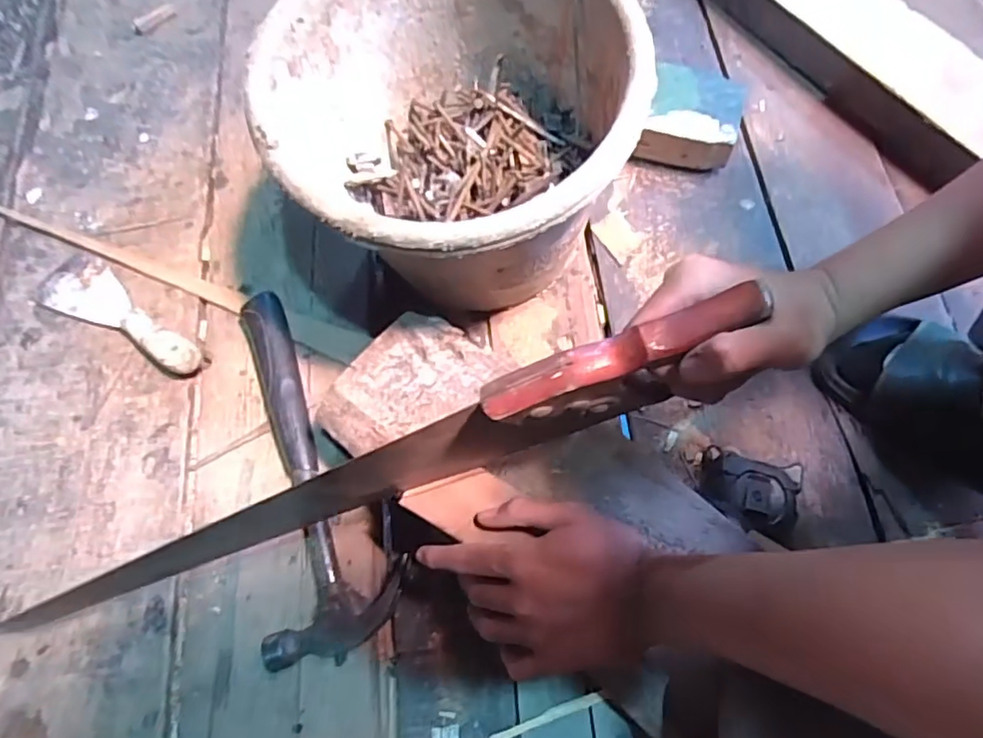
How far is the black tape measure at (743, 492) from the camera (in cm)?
50.3
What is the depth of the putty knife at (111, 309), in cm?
55.9
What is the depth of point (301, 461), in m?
0.50
